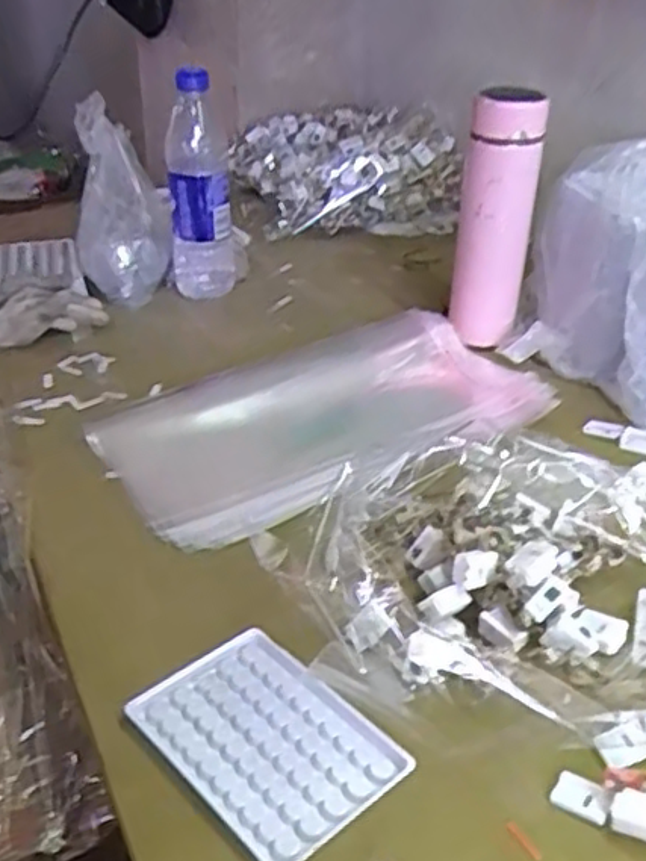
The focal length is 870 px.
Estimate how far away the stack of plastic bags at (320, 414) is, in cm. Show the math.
Opposite edges: (149, 526), (531, 373)
True size: about 33.8 cm
Apparent size = sqrt((531 - 149)^2 + (526 - 373)^2) = 412 px
Depth = focal length * true size / apparent size = 870 * 33.8 / 412 = 71.4 cm
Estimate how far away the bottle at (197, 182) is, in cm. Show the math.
Opposite edges: (191, 66), (207, 299)
True size: about 23.7 cm
Apparent size = sqrt((207 - 191)^2 + (299 - 66)^2) = 234 px
Depth = focal length * true size / apparent size = 870 * 23.7 / 234 = 88.1 cm
